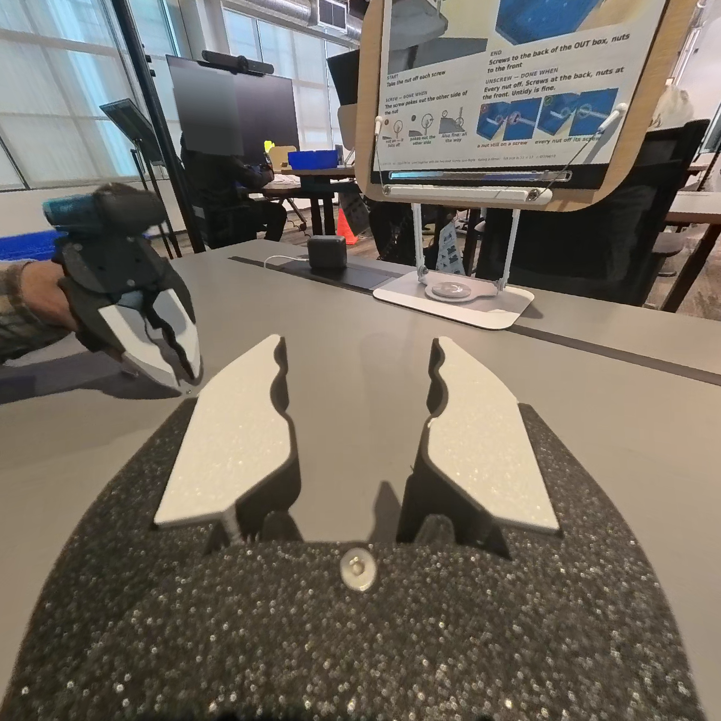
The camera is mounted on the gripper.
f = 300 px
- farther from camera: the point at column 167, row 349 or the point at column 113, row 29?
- Of the point at column 167, row 349 and the point at column 113, row 29, the one with the larger depth is the point at column 113, row 29.
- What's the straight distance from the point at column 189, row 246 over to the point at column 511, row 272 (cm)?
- Going straight from the point at column 189, row 246 to the point at column 511, row 272 covers 445.6 cm.
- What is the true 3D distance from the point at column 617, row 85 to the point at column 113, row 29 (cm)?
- Going straight from the point at column 617, row 85 to the point at column 113, row 29 covers 596.4 cm.
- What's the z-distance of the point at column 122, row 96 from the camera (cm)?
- The photo places the point at column 122, row 96 at a depth of 390.1 cm.
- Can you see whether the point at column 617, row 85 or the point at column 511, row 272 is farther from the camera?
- Of the point at column 617, row 85 and the point at column 511, row 272, the one with the larger depth is the point at column 511, row 272.
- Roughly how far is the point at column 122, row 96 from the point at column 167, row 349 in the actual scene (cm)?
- The vector from the point at column 122, row 96 to the point at column 167, row 349 has a length of 563.9 cm.
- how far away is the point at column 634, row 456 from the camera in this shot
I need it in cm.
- From the lens, the point at column 634, row 456 is about 23.3 cm away.
